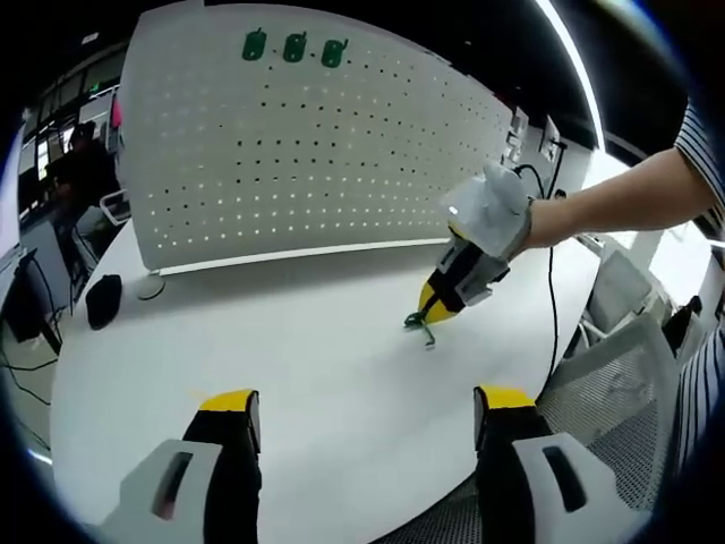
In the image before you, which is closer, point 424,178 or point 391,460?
point 391,460

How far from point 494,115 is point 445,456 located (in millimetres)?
599

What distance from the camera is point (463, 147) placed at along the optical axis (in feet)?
1.309

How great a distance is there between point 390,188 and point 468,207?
0.227m

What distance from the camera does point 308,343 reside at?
0.245m

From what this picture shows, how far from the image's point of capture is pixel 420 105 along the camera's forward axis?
0.309m

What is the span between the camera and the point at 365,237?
424mm

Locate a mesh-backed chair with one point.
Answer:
(617, 397)

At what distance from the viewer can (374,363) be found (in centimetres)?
23.9

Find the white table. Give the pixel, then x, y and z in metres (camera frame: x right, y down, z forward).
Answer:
(307, 340), at (-0.061, 0.066, 0.248)

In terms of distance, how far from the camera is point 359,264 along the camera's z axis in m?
0.390

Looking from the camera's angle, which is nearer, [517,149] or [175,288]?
[175,288]

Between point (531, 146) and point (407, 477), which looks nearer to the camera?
point (407, 477)

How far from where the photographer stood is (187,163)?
0.213 m

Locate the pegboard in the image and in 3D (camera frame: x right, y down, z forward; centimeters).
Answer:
(293, 137), at (-9.2, -18.4, 26.5)

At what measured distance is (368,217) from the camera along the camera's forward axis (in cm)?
40.1

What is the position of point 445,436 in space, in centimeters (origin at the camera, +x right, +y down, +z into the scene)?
(7.5, 14.6, 17.8)

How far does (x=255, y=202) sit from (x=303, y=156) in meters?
0.090

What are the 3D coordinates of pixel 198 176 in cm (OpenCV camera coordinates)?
(-21.0, -13.0, 23.1)

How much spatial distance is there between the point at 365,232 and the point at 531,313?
34.5 centimetres
